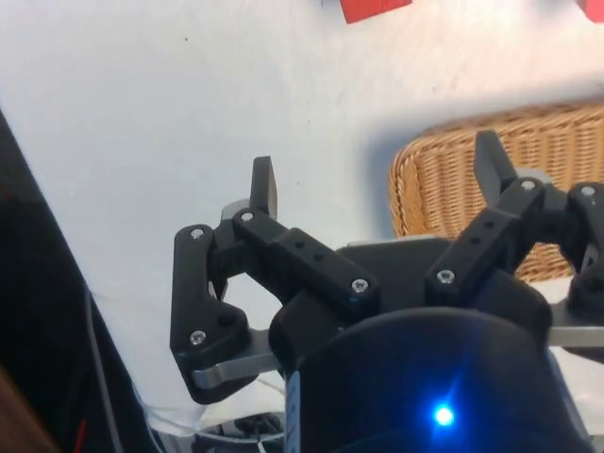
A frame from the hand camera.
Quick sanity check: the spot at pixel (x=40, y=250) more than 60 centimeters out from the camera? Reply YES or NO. YES.
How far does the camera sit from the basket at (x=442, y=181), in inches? 22.1 inches.
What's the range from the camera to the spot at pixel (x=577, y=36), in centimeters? 47.5 centimeters.
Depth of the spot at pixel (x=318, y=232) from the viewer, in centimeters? 62.3 centimeters.
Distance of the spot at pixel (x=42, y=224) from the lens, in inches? 61.6 inches.
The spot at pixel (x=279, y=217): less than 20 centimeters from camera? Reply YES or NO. NO.
